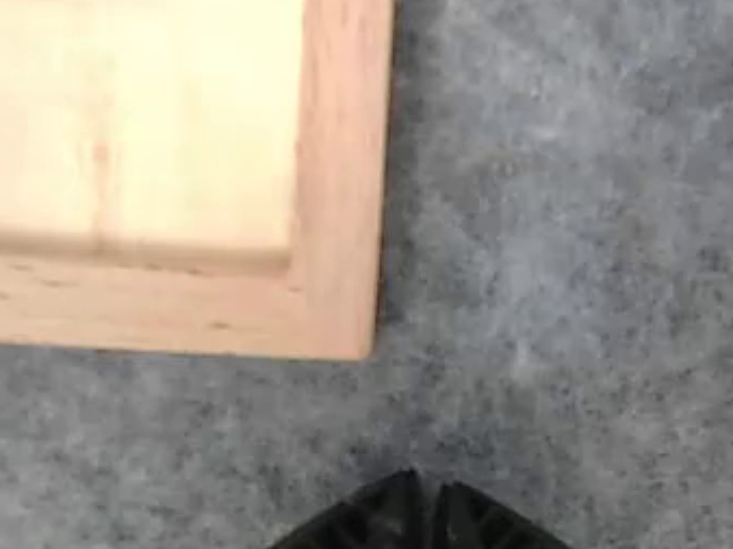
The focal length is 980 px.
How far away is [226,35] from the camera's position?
11.5cm

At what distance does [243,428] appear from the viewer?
118 mm

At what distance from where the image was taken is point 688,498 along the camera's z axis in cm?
12.1

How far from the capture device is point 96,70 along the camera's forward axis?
0.12m

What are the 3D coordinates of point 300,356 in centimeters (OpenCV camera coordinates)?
(-0.7, 0.9, 10.9)

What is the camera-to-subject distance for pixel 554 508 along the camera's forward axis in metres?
0.12

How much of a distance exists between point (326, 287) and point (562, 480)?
3.9cm

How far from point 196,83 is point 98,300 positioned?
27 millimetres

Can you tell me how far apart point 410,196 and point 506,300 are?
0.67 inches

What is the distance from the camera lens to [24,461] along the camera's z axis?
0.384 ft

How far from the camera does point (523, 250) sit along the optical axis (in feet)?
0.39

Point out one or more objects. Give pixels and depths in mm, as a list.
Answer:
- tray [345, 90]: 110 mm

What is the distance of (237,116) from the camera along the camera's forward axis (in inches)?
4.56

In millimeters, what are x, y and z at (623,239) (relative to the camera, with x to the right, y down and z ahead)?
(32, -4, 119)

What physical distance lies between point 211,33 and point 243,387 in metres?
0.04
